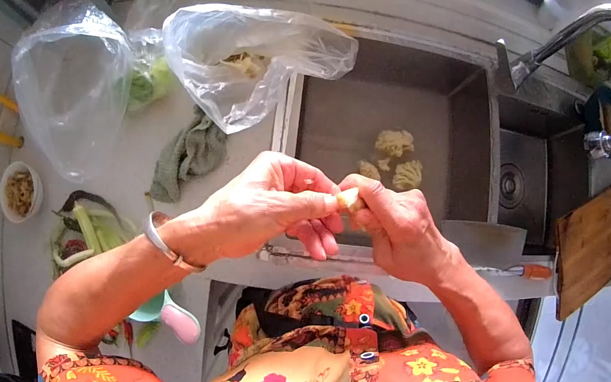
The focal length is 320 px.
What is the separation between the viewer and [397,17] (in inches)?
20.33

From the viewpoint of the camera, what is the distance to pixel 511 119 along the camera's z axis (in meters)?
0.69

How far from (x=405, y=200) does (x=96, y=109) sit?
46.4 centimetres

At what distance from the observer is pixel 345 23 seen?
0.52 meters

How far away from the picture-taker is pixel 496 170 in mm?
519

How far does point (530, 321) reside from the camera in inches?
49.53

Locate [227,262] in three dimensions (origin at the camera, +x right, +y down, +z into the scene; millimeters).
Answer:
(-122, 115, 481)

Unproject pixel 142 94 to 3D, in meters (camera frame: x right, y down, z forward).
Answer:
(-0.254, -0.150, 0.433)

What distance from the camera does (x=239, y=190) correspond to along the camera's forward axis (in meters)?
0.22

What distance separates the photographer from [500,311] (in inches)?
10.74

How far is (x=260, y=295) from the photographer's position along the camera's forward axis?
43.8cm

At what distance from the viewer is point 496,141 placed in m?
0.52

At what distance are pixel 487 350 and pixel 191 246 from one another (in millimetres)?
320

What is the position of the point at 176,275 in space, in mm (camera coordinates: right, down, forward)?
(-98, 67, 225)

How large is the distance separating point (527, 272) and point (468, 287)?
349 millimetres

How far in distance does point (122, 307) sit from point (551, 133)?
3.248 feet

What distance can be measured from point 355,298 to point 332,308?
0.04 meters
